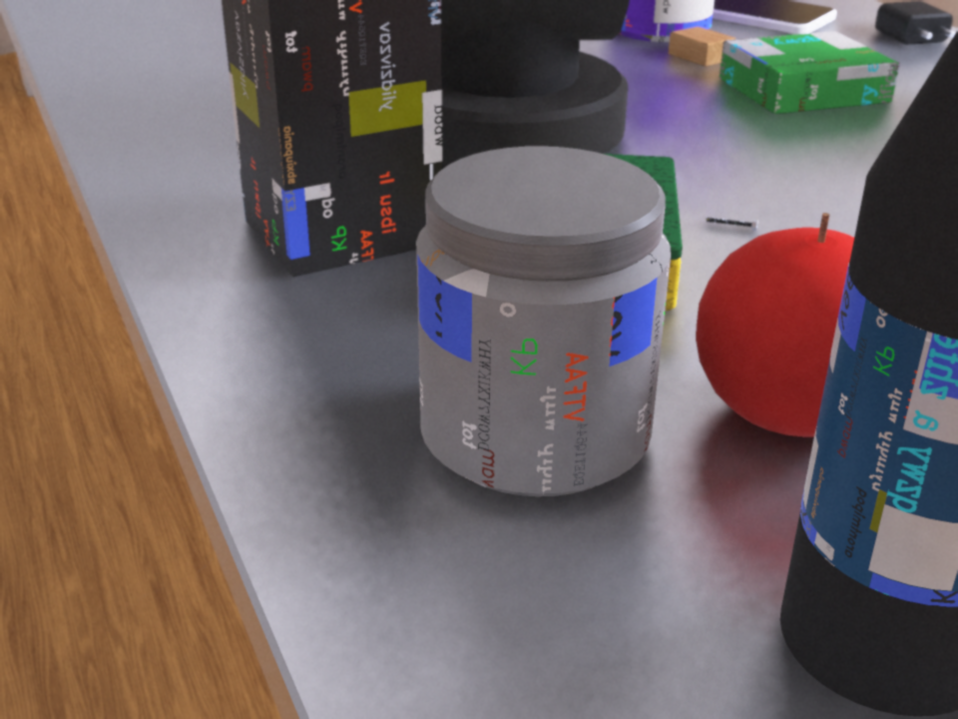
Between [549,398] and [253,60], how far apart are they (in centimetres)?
22.9

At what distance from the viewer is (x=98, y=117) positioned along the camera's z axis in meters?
0.702

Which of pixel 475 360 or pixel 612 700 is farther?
pixel 475 360

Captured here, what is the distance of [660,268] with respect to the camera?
1.174ft

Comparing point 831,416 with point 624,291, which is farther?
point 624,291

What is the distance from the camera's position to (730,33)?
2.862ft

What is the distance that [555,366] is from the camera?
35.1 centimetres

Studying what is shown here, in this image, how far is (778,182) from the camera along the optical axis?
2.037 ft

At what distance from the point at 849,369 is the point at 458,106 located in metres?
0.385

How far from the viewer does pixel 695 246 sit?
0.552 meters

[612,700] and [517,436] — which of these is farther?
[517,436]

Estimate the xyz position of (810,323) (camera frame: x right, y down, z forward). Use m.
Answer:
(0.109, -0.012, 0.372)

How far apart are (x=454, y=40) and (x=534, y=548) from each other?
0.356 m

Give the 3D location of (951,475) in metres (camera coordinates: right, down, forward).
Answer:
(0.110, 0.027, 0.264)

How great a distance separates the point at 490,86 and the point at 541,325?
32.0 cm

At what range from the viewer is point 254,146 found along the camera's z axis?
522mm

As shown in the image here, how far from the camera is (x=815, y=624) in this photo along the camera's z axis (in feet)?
1.015
